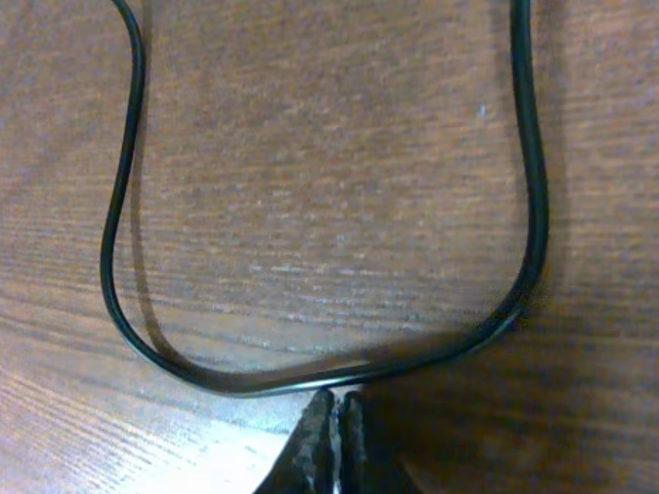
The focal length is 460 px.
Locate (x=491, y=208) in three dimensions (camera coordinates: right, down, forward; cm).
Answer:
(3.1, -0.7, 8.8)

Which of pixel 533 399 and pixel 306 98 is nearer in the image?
pixel 533 399

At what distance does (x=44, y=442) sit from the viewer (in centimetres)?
16.4

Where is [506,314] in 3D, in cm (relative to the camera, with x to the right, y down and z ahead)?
(3.3, 1.3, 8.4)

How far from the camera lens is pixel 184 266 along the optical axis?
0.433 ft

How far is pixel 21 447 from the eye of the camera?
17.1 cm

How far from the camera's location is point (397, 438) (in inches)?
3.71

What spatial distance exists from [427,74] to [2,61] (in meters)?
0.20

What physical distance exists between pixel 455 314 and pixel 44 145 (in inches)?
6.71

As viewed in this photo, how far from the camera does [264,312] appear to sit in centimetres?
11.5

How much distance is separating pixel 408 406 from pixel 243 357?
0.149 feet

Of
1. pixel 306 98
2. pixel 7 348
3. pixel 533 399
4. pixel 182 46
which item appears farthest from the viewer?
pixel 7 348

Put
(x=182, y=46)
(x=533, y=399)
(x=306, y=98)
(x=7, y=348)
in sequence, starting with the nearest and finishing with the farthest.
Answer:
1. (x=533, y=399)
2. (x=306, y=98)
3. (x=182, y=46)
4. (x=7, y=348)

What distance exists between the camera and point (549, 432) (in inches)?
3.12

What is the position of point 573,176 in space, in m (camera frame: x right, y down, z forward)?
(0.043, -0.013, 0.080)

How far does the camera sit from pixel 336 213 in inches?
4.18

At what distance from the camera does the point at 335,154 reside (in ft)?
0.35

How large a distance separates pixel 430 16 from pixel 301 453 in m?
0.09

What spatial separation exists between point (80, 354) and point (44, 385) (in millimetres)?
25

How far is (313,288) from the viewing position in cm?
10.8

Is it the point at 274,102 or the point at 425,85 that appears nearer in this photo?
the point at 425,85

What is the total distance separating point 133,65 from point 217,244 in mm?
69
